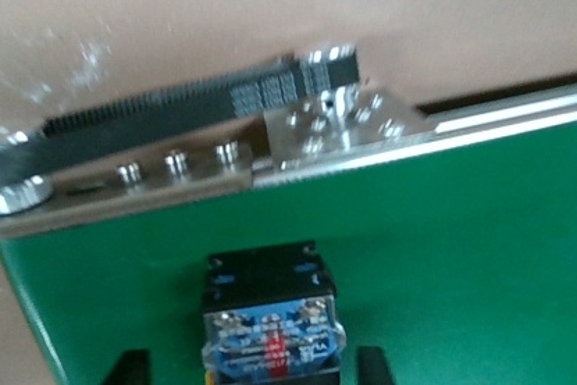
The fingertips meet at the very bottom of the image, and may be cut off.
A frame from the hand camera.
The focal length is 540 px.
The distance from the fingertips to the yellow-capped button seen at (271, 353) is 4.1cm.
